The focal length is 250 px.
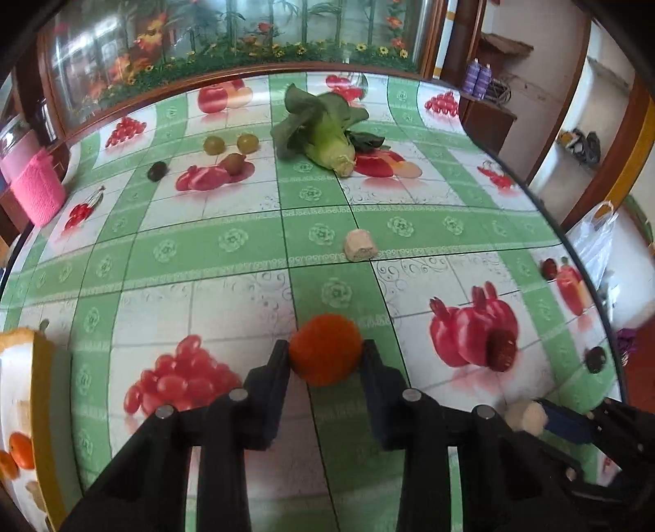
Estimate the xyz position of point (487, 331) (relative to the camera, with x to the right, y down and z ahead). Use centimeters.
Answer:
(12.0, 3.6, 15.4)

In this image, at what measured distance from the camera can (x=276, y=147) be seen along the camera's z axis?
0.869 feet

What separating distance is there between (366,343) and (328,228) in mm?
106

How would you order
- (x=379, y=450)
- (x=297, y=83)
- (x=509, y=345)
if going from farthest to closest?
(x=297, y=83)
(x=509, y=345)
(x=379, y=450)

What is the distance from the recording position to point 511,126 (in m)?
0.945

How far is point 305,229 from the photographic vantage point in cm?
19.1

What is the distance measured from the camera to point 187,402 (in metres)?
0.116

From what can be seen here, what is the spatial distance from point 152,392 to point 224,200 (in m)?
0.168

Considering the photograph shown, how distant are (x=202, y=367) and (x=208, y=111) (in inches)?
14.81

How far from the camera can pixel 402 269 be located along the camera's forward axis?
17.8 centimetres

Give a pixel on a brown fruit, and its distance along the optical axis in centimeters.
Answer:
(234, 163), 21.9 centimeters

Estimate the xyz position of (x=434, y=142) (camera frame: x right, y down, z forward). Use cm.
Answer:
(17.0, -21.5, 31.7)

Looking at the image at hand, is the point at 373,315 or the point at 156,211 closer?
the point at 373,315

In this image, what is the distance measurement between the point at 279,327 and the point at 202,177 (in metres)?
0.187

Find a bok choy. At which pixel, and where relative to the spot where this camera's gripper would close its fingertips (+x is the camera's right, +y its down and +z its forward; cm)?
(328, 131), offset (0.5, -18.2, 8.5)

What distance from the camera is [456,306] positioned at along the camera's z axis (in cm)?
16.4

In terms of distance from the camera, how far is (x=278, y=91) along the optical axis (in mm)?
304

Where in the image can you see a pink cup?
(37,192)

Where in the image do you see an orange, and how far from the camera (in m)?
(326, 350), 0.104 m

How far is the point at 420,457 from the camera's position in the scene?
0.167 ft

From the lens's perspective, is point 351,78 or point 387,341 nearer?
point 387,341

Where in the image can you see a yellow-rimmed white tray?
[41, 409]
